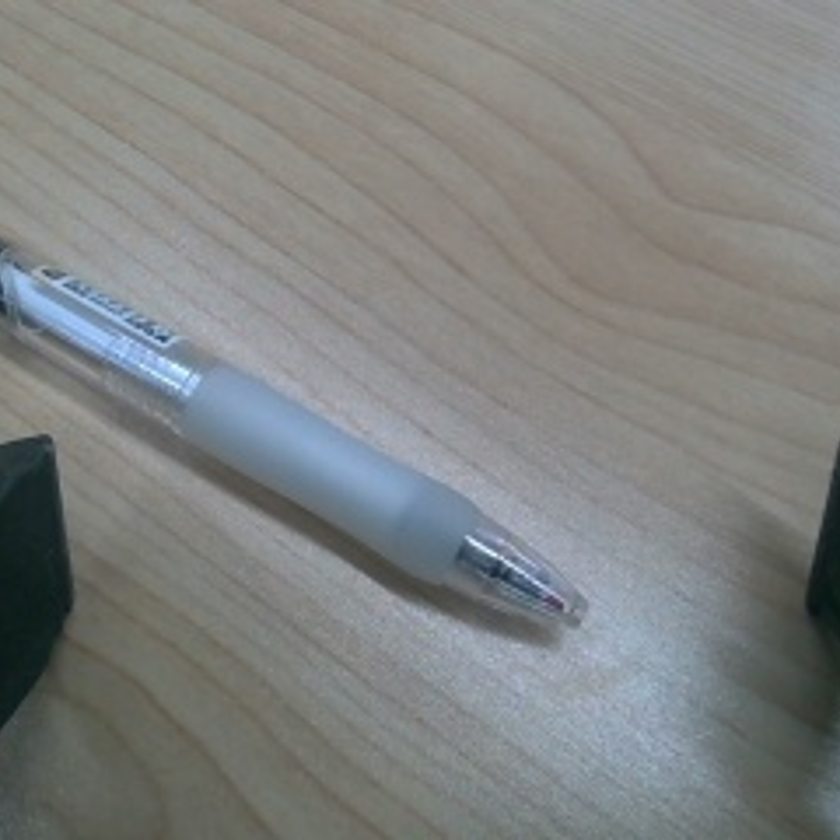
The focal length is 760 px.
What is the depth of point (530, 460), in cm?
10.5
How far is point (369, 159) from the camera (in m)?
0.130
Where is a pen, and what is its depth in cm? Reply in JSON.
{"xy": [404, 516], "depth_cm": 9.1}
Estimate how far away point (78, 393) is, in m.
0.109
